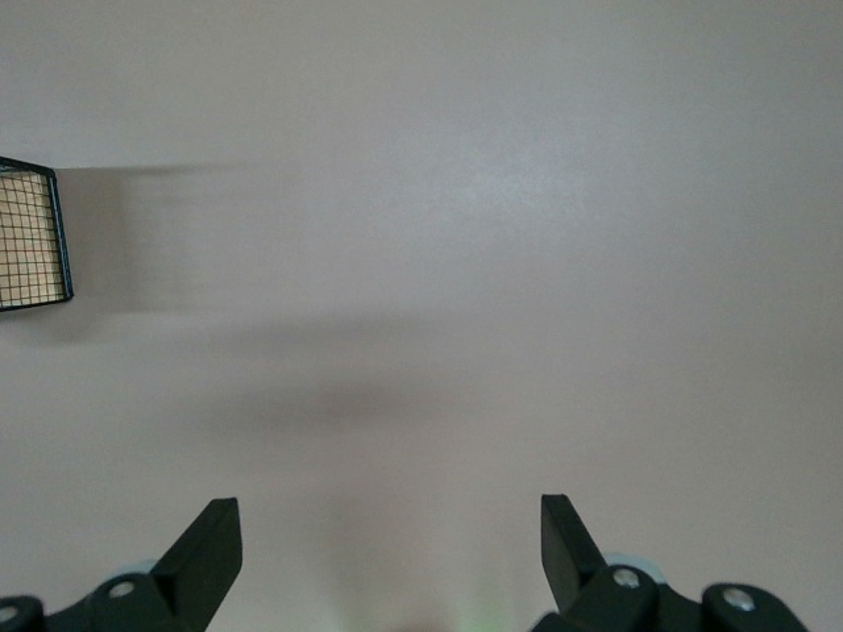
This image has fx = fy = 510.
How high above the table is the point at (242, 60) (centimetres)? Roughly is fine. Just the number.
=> 0
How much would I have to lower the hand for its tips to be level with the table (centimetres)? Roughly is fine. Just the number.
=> 46
